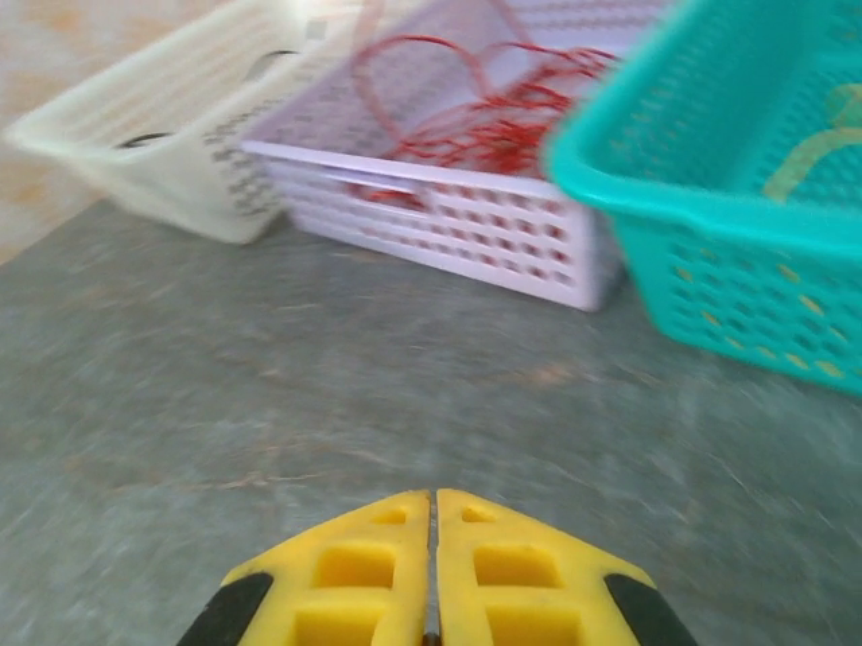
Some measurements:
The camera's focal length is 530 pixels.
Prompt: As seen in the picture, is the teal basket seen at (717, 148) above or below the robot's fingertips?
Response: Above.

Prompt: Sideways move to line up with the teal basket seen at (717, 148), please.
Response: 14.8 centimetres right.

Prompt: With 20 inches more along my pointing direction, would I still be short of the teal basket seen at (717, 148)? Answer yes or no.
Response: No

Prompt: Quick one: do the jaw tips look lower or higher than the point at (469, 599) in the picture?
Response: Higher.

